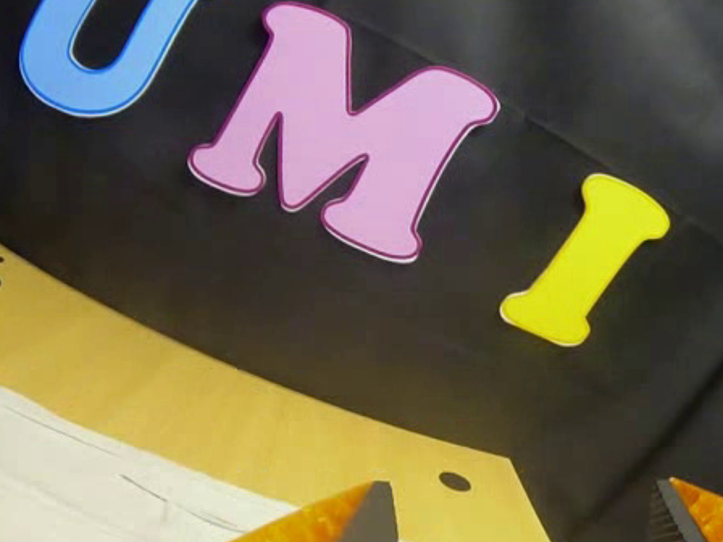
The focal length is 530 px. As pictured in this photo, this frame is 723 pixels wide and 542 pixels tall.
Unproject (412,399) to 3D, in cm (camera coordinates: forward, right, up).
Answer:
(86.8, 8.0, -25.1)

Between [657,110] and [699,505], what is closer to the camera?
[699,505]

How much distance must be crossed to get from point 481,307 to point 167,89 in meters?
0.609

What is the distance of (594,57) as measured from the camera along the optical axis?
23.50 inches

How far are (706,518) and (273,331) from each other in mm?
785

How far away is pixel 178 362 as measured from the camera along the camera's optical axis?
85.4 cm

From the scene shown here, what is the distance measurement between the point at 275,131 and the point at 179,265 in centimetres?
29.2

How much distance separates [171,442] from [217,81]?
21.80 inches

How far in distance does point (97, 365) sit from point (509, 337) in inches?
26.39

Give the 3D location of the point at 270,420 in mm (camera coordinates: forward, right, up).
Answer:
(797, -158, -265)

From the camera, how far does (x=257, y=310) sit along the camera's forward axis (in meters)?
0.830

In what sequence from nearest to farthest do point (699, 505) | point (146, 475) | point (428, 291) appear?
point (699, 505), point (146, 475), point (428, 291)

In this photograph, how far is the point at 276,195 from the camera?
74.2 centimetres

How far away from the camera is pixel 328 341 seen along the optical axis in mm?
837

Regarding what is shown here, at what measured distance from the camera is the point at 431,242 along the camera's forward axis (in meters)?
0.743

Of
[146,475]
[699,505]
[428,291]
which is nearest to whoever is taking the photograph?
[699,505]

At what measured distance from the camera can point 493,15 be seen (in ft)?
1.950

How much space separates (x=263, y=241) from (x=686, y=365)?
76.7 cm

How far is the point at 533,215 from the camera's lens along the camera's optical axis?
27.86 inches

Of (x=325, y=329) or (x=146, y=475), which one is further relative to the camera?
(x=325, y=329)

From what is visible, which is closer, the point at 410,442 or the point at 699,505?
the point at 699,505

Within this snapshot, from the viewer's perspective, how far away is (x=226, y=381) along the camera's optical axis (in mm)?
861

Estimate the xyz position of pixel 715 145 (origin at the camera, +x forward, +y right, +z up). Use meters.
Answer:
(0.622, 0.520, 0.222)
